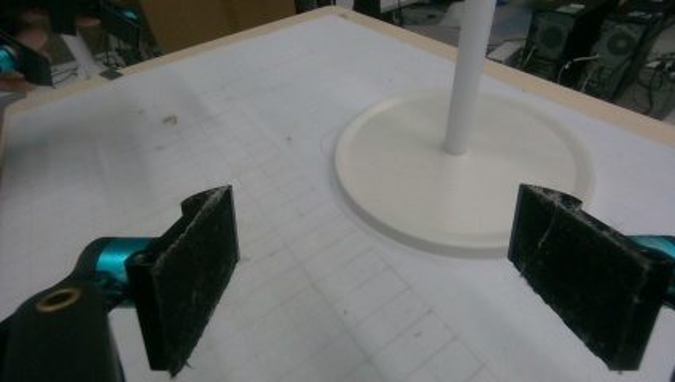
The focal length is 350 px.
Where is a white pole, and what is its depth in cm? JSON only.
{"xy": [475, 53], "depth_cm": 23.1}
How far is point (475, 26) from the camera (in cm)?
22.0
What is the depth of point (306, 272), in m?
0.234
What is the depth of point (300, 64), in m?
0.477
